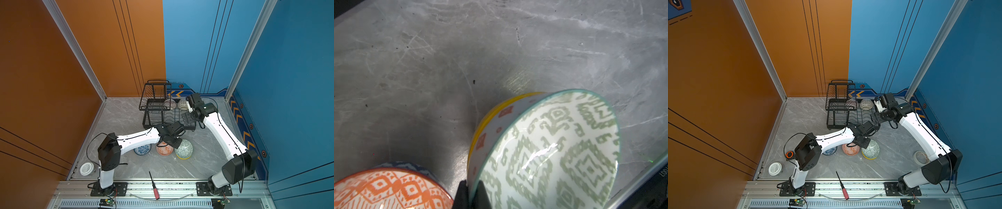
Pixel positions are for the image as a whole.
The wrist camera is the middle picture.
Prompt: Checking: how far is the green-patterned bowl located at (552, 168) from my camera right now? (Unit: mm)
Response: That's 146mm.

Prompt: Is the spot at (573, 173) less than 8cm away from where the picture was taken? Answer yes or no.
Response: no

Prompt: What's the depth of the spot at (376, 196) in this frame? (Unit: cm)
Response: The camera is 13.8cm from the spot at (376, 196).

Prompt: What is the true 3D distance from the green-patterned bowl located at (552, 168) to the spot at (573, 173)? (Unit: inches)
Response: Roughly 0.6in in a straight line.

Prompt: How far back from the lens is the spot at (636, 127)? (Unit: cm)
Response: 24.9cm.

